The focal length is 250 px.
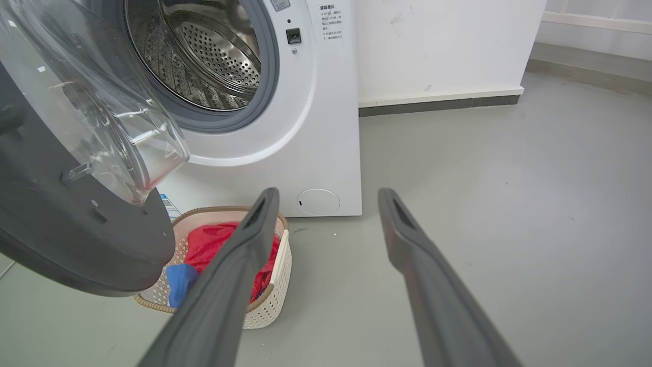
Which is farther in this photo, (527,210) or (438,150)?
(438,150)

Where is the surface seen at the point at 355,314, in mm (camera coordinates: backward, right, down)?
(-527, 69, 288)

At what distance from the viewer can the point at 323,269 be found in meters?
0.62

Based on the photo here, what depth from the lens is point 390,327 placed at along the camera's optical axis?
0.50m

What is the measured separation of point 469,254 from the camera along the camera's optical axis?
59.2 centimetres

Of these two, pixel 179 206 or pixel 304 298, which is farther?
pixel 179 206

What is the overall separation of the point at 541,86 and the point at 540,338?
3.728 ft

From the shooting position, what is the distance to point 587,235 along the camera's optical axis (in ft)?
1.89

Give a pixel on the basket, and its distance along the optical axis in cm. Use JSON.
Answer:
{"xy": [270, 301], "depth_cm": 45.5}

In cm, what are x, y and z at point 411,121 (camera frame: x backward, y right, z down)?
(-105.0, 37.1, -24.3)

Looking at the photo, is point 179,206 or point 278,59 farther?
point 179,206

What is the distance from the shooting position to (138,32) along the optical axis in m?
0.58

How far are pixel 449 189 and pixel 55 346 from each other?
1.10 meters

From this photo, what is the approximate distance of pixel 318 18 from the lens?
1.226ft

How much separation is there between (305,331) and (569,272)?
0.59 meters

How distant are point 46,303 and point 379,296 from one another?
2.940ft

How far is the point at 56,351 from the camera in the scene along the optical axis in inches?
21.27

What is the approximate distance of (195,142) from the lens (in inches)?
22.41
